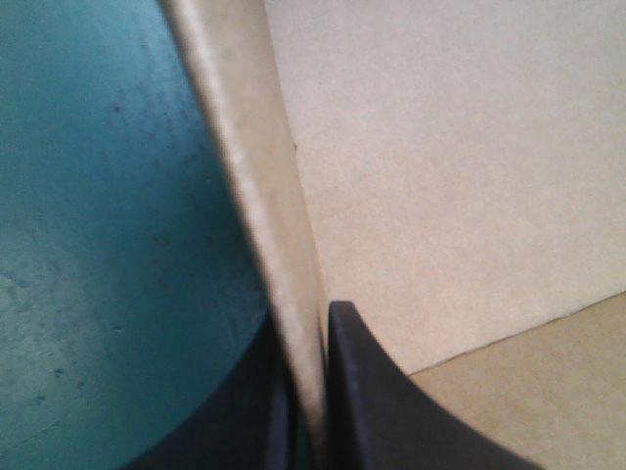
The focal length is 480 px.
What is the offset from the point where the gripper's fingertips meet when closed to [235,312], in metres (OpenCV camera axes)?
(-0.035, 0.014, 0.098)

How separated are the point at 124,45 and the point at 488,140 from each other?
15.8cm

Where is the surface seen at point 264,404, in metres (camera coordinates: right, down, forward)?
(-0.007, 0.030, 0.074)

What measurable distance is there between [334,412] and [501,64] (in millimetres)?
166

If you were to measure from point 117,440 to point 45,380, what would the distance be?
4.1cm

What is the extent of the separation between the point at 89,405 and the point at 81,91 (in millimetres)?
134

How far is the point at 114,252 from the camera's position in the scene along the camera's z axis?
0.679 ft

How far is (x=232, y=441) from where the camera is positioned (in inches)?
2.53

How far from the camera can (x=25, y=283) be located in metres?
0.203

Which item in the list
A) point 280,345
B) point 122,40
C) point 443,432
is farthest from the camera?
point 122,40

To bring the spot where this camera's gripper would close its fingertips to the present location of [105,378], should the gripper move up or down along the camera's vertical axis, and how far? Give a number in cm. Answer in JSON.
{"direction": "down", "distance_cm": 4.1}

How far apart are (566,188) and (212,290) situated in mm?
167

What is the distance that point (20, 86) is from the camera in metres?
0.194

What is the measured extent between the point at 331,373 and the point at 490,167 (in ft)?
0.475

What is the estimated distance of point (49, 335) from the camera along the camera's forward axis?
0.206 meters

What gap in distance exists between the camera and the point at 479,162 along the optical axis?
0.212 metres

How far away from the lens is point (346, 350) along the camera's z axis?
91 mm

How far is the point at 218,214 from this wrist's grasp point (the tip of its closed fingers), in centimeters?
10.5

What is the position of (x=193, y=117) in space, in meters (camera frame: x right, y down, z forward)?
(-0.049, -0.040, 0.206)

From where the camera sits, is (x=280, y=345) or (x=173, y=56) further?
(x=173, y=56)

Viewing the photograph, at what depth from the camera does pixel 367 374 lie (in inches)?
3.27

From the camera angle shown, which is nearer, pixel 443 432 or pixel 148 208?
pixel 443 432

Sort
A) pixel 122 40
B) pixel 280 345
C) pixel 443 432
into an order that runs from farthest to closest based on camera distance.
pixel 122 40
pixel 280 345
pixel 443 432

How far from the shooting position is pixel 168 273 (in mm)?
212

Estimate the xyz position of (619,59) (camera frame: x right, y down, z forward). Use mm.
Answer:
(133, -65, 210)

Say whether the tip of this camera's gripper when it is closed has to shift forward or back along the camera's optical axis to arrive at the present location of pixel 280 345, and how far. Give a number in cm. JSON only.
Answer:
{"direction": "back", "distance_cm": 3.0}

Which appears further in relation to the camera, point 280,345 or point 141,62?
point 141,62
